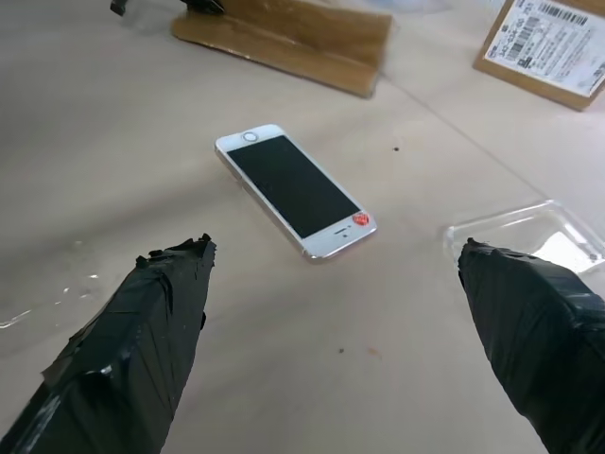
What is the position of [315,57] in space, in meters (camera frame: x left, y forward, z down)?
(-0.018, 0.373, -0.170)

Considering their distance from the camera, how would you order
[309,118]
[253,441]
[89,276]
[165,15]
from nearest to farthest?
[253,441] → [89,276] → [309,118] → [165,15]

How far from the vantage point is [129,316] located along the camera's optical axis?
0.062 m

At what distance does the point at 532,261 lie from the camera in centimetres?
7.8

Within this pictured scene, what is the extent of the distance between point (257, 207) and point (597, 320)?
0.642 feet

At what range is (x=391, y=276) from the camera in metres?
0.217

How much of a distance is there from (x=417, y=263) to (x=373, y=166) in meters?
0.089

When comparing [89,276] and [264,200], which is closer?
[89,276]

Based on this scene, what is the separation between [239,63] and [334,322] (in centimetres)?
26.9

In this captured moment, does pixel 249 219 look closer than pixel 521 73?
Yes

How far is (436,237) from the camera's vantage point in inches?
9.54

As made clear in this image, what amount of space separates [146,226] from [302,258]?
0.298ft

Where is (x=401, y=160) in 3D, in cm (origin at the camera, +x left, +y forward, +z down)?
(-8.1, 29.3, -5.2)

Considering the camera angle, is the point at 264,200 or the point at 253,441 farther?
the point at 264,200

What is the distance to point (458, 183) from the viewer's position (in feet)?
0.936

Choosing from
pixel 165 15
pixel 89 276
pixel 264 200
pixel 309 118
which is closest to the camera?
pixel 89 276

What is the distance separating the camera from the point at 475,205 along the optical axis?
270mm

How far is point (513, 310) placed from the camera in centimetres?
7.5

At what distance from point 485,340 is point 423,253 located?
0.149 metres

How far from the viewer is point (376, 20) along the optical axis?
358 millimetres

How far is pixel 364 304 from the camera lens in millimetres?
202

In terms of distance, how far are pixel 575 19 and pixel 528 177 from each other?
0.632 feet

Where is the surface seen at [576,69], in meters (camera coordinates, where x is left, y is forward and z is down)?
(-0.292, 0.387, -0.165)
